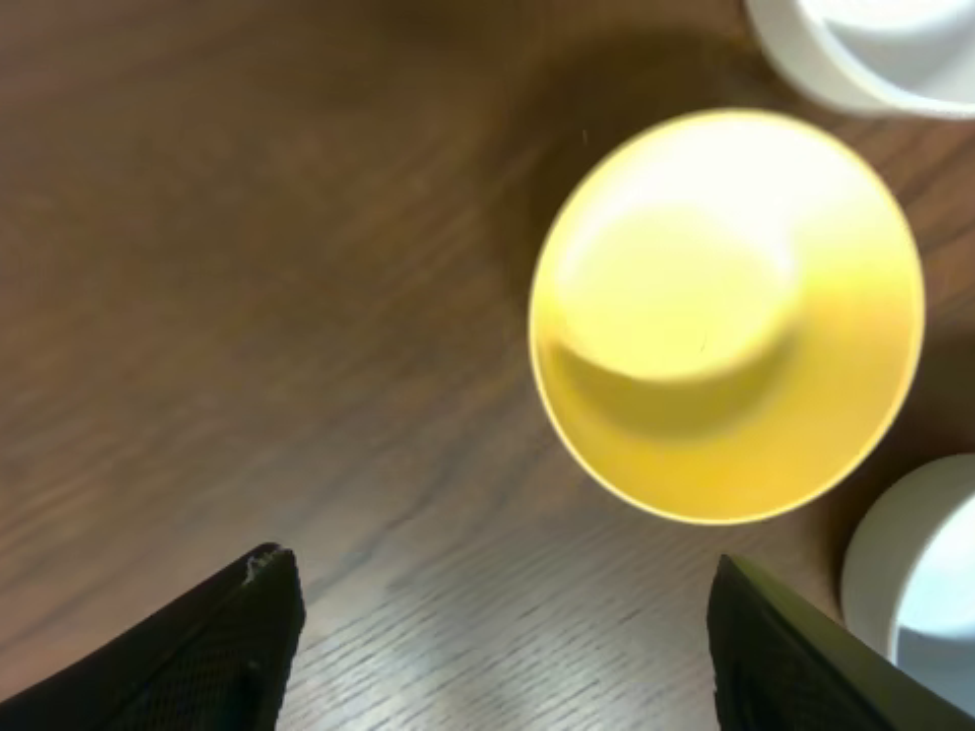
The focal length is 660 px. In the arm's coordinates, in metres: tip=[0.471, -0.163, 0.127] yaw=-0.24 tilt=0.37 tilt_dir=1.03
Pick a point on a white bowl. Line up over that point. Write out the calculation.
White bowl: pixel (963, 59)
Going straight down, the gripper lands at: (452, 430)
Offset right in the image ≈ 0.173 m
Offset up in the image ≈ 0.129 m
Image right, in the arm's axes = (cos(yaw), sin(yaw)) = (cos(-0.24), sin(-0.24)) = (0.971, -0.238)
Image up, in the arm's axes = (-sin(yaw), cos(yaw)) = (0.238, 0.971)
Move = offset right × image right + offset up × image up = 0.173 × (0.971, -0.238) + 0.129 × (0.238, 0.971) = (0.199, 0.084) m
Goal = tip + move = (0.471, -0.163) + (0.199, 0.084) = (0.670, -0.079) m
Length of the move = √(0.199² + 0.084²) = 0.216 m
Already lined up (within 0.02 m)? 0.216 ≥ 0.02, so no
